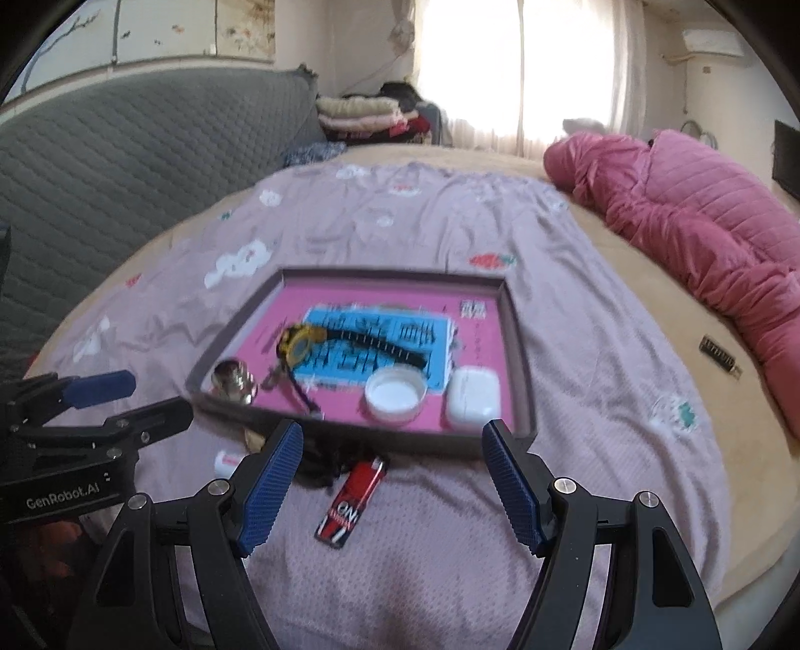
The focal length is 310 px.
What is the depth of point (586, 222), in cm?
64.6
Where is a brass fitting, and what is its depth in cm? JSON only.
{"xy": [233, 380], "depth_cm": 24.1}
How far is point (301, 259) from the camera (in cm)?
48.4
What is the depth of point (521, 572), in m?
0.152
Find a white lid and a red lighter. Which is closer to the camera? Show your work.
White lid: at (395, 393), depth ~ 25.6 cm
Red lighter: at (353, 495), depth ~ 20.0 cm
Comparison: 20.0 < 25.6
Answer: red lighter
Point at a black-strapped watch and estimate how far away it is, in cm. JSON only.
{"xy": [300, 343], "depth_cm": 28.1}
